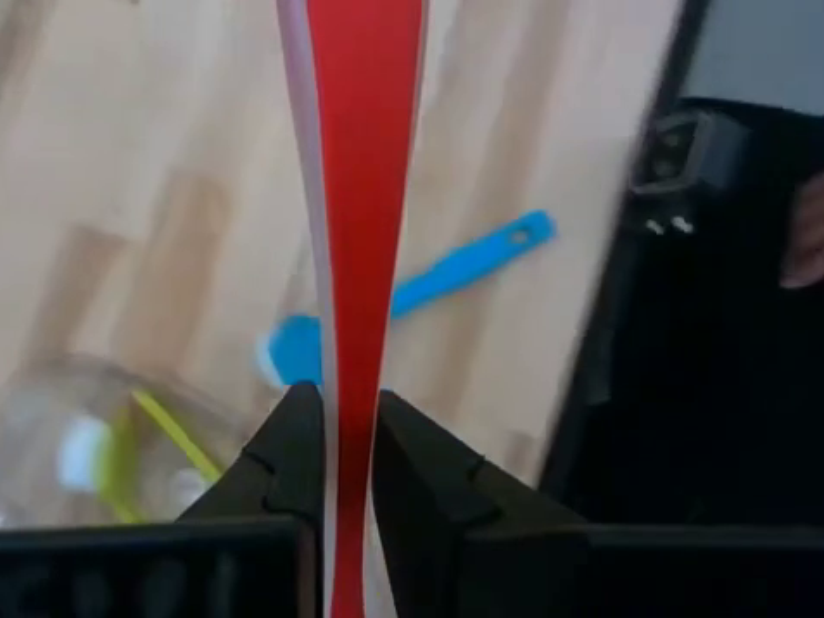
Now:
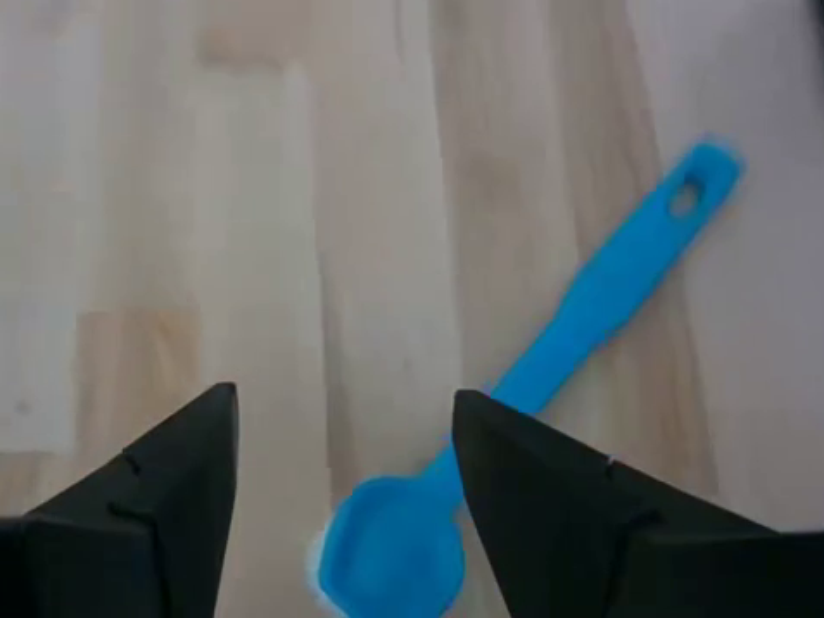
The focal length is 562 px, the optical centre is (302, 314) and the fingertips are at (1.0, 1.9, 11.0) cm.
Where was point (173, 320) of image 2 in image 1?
[225, 192]
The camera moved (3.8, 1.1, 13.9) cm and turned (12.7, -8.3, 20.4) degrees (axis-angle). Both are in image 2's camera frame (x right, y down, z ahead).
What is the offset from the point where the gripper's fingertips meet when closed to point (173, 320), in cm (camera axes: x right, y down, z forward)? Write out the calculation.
In image 1: (225, 192)
Lens distortion: small
Without the rotation = (225, 192) rotated by (-12.7, 8.3, -20.4) degrees = (291, 336)
Shift in x = 291 - 173 = 118 px
Pixels from centre = 291 - 302 = -11 px
Depth = (focal length × move right - pixels from centre × move ahead) / shift = (562 × 3.8 - (-11) × 13.9) / 118 = (2135.6 - (-152.9)) / 118 = 2288.5 / 118 = 19.4 cm
Right of the camera = (x - centre x) × depth / focal length = (173 - 302) × 19.4 / 562 = -4.5 cm
Down from the camera = (y - centre y) × depth / focal length = (320 - 314) × 19.4 / 562 = 0.2 cm
From the fingertips = (right, down, depth) - fingertips = (-4.5, 0.2, 19.4) - (1.0, 1.9, 11.0) = (-5.5, -1.7, 8.4) cm
Between the fingers? no
